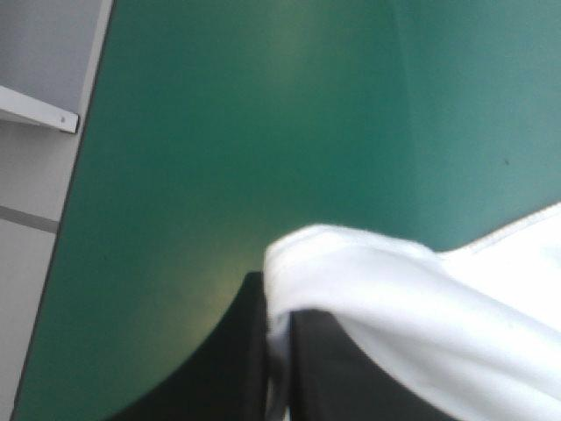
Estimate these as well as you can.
The depth at the spot at (x=212, y=135) is 219 millimeters.
The camera sees the spot at (x=399, y=75) at a depth of 195 millimeters.
Between the spot at (x=81, y=169) and the spot at (x=442, y=124), the one that lies farther from the camera is the spot at (x=81, y=169).
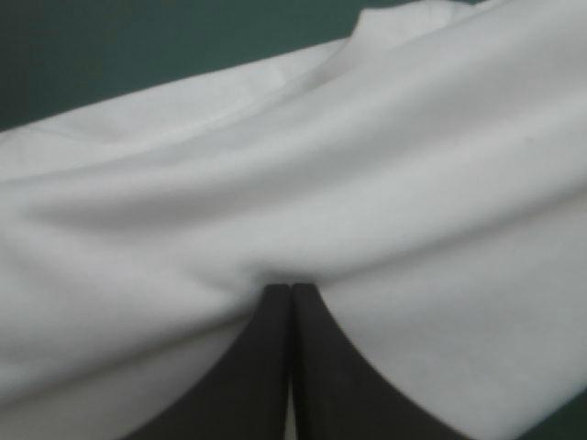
The depth at the spot at (x=95, y=370) is 121 millimeters.
The camera sees the spot at (x=304, y=137) at a depth of 132 millimeters.
Between the spot at (x=233, y=379) and the spot at (x=208, y=283), the one that lies farther from the camera is the spot at (x=208, y=283).
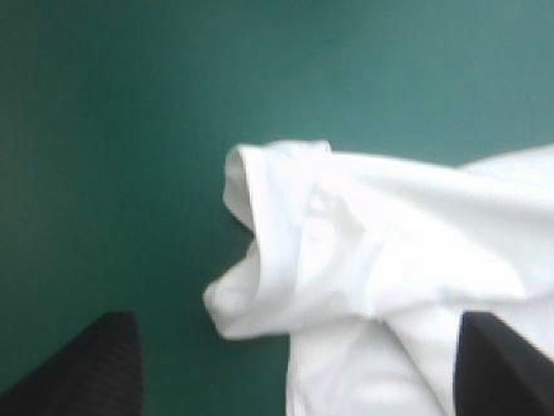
The depth at the spot at (x=470, y=256) is 314 millimeters.
The camera sees the spot at (x=503, y=15) at a depth of 350 millimeters.
Between the spot at (x=444, y=283) and the spot at (x=129, y=127), the one that lies farther from the camera is the spot at (x=129, y=127).
